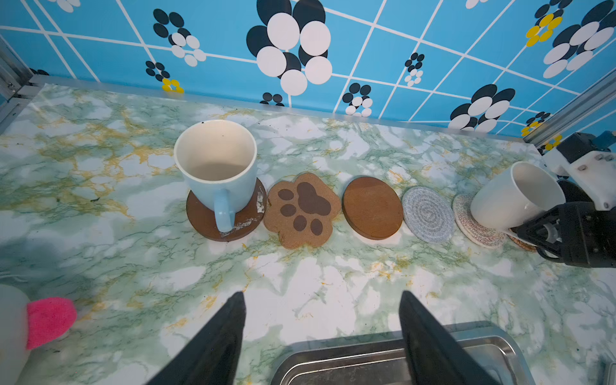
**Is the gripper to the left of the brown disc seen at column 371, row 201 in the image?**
yep

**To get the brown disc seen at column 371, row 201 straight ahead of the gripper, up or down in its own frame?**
To aim directly at the brown disc seen at column 371, row 201, the end effector must shift, in its own frame, down.

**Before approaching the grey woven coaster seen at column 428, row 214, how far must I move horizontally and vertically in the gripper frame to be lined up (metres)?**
The gripper should go 0.204 metres to the right and 0.144 metres down.

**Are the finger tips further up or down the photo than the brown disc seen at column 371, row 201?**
The finger tips are further down in the photo.

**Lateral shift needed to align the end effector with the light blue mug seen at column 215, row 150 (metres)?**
Roughly 0.135 metres to the left.

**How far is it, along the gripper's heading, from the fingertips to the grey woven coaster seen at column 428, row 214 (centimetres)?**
I'd say 26.7 centimetres.

